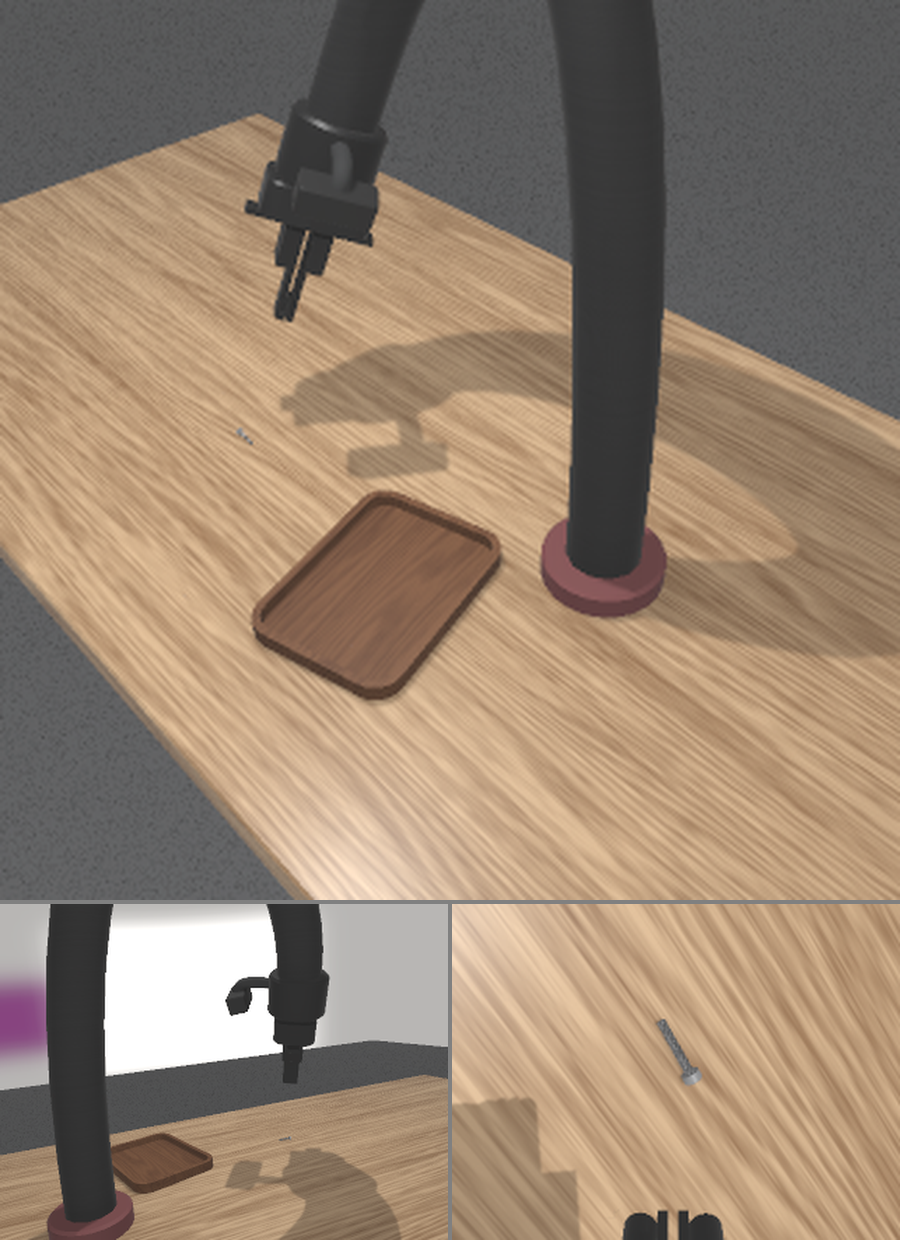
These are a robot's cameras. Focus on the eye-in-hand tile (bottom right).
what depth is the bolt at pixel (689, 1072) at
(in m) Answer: 0.24 m
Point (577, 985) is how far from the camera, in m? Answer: 0.23 m
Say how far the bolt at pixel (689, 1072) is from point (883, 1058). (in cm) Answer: 7 cm
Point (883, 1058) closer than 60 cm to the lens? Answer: Yes
